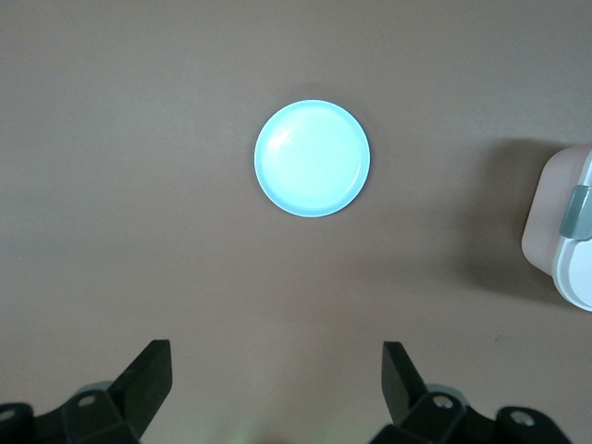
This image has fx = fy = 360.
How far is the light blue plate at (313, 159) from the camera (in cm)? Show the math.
Actual size ≈ 18.7 cm
Edge pixels: (312, 100), (312, 216)
Apparent size = 216 − 100 = 116 px
Distance from the camera = focal length × actual size ÷ apparent size = 360 × 18.7 ÷ 116 = 58.0 cm
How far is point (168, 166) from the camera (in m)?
0.615
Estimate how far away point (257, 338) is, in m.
0.657
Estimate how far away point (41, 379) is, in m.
0.705
